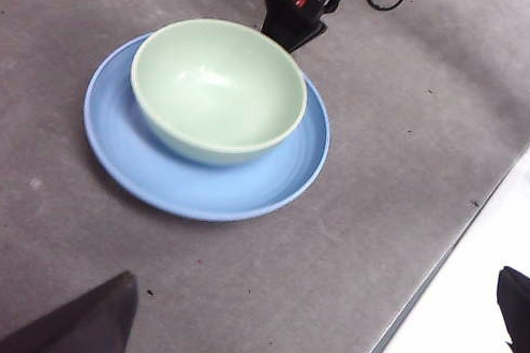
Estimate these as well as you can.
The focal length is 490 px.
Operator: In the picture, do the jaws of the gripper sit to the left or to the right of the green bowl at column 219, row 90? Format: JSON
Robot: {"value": "right"}
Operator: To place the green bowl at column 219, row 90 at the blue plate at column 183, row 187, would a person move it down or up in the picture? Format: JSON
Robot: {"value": "down"}
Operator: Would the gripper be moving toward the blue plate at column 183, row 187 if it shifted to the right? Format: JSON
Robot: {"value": false}
